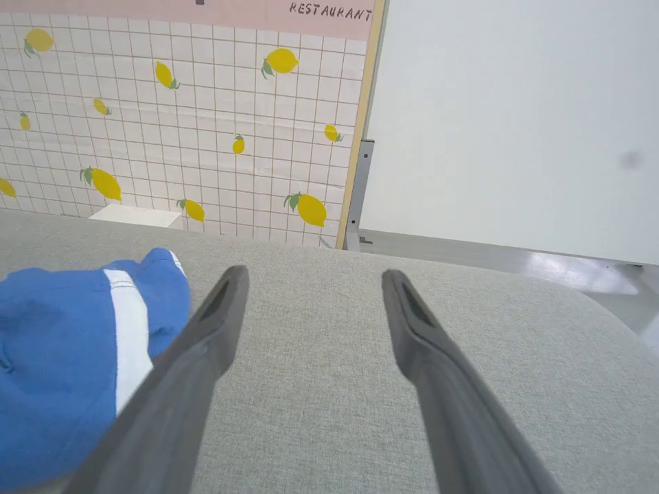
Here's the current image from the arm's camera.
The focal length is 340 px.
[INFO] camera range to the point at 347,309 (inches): 13
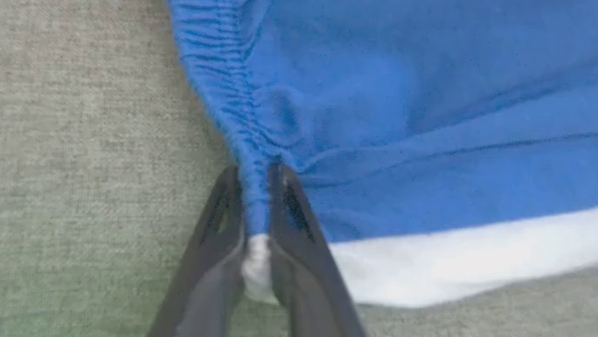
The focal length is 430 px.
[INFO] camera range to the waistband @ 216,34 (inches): 4
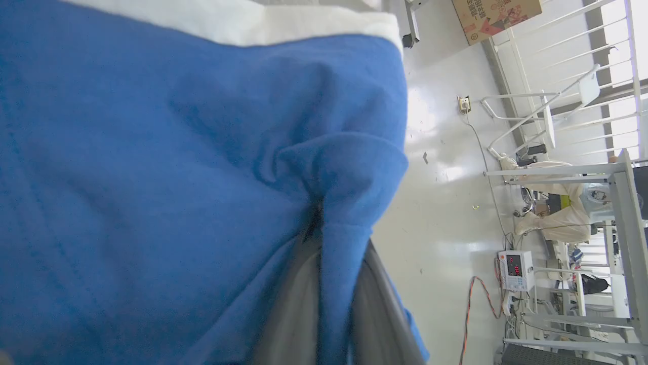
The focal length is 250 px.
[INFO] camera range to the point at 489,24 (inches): 71
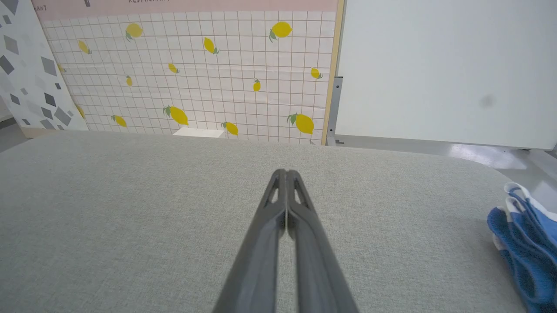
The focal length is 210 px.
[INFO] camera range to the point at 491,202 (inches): 12
